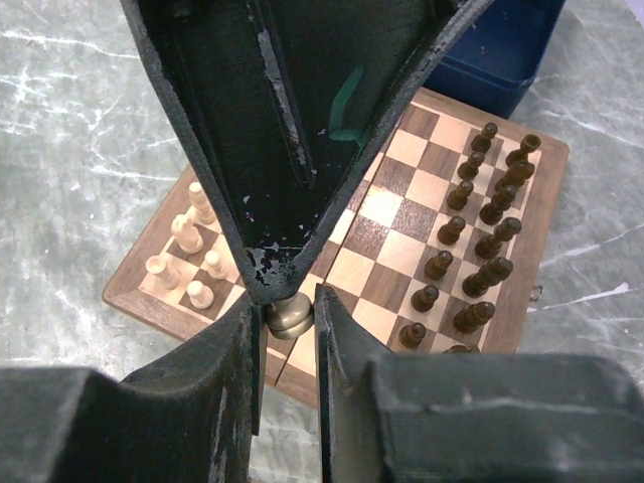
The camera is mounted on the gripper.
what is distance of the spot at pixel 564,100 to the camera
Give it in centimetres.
The spot at pixel 564,100 sits about 43.4 centimetres away.

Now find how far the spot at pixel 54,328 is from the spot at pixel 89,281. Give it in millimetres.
Straight line: 42 millimetres.

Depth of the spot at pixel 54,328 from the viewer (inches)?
12.8 inches.

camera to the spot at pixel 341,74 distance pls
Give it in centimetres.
Close to 9.7 centimetres.

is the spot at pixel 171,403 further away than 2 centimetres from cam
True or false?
True

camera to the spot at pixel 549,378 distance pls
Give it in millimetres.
About 34 millimetres from the camera.

